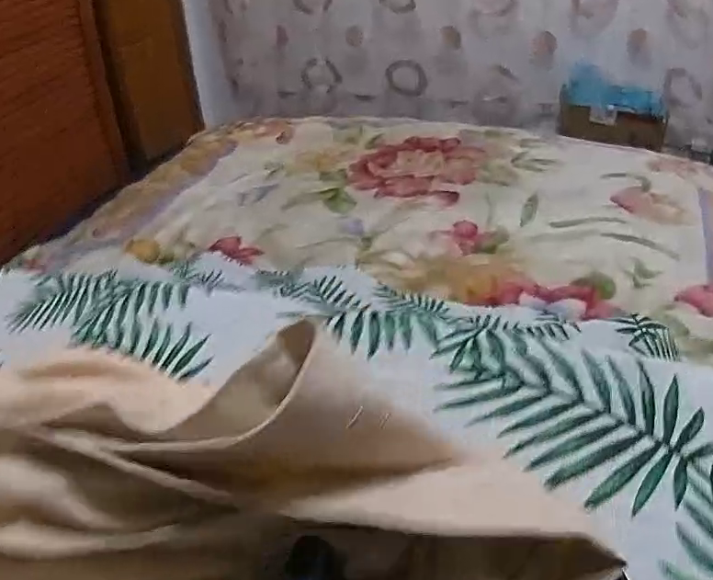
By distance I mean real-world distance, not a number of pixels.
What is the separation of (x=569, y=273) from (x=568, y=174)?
1.221 ft

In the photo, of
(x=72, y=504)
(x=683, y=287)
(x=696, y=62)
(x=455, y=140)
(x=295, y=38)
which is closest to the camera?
(x=72, y=504)

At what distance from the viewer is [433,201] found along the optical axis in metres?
0.977

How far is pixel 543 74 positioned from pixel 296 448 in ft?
6.228

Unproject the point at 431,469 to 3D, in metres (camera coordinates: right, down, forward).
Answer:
(0.015, 0.036, 0.109)

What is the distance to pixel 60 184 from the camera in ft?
3.805

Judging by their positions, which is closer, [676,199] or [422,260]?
[422,260]

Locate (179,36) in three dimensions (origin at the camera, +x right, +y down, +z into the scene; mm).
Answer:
(-714, -1013, 2000)

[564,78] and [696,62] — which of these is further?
[564,78]

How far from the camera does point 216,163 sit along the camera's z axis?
4.025 feet

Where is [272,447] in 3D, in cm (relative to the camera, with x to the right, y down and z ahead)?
(-1.7, 3.0, 10.6)

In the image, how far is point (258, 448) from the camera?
0.106m

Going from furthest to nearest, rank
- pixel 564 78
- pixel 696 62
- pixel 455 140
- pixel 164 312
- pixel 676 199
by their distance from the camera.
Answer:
pixel 564 78, pixel 696 62, pixel 455 140, pixel 676 199, pixel 164 312

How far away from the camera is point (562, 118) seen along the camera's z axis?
166.6 cm

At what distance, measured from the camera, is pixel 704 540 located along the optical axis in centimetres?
13.8

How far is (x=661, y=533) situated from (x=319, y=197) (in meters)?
0.955

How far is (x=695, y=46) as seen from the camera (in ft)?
4.764

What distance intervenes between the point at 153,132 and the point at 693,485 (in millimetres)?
1564

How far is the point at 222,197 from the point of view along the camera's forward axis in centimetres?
110.5

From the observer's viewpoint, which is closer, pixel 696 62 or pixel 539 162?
pixel 539 162

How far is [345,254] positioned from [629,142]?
3.654 ft

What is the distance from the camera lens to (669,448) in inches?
6.75

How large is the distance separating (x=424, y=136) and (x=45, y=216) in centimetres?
86.5
